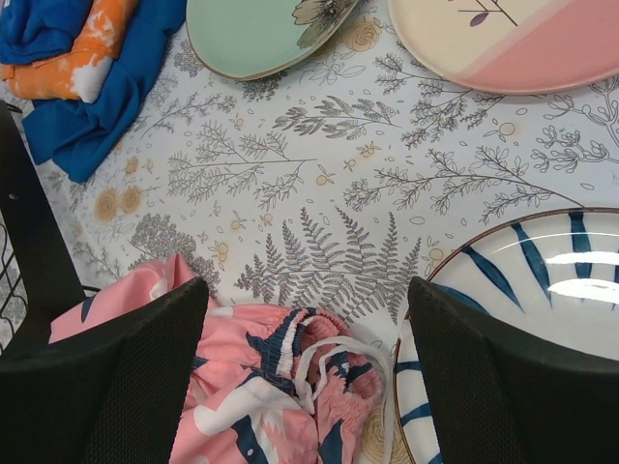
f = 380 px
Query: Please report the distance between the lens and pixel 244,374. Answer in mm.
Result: 225 millimetres from the camera.
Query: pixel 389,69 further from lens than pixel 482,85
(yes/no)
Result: yes
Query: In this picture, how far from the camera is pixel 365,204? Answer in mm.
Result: Approximately 282 millimetres.
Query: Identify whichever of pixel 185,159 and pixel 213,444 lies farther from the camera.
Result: Pixel 185,159 sits farther back.
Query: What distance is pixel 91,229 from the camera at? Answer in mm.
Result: Depth: 427 millimetres.
